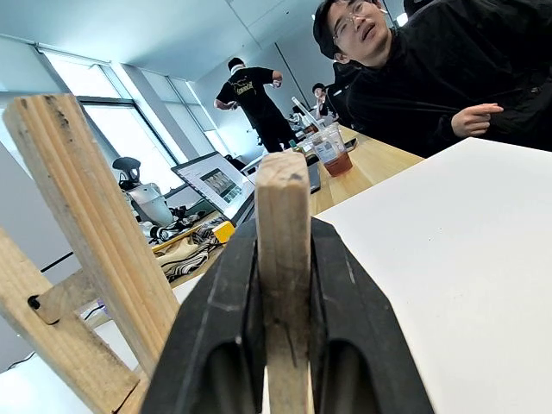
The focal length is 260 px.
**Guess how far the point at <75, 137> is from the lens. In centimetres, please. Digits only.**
15.5

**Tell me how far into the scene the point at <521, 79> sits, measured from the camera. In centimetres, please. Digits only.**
73.5

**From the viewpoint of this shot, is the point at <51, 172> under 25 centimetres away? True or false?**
True.

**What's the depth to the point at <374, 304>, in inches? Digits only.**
2.3

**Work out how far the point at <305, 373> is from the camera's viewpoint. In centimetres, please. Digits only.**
7.9

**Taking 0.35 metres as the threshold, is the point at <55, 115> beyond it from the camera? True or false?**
False.

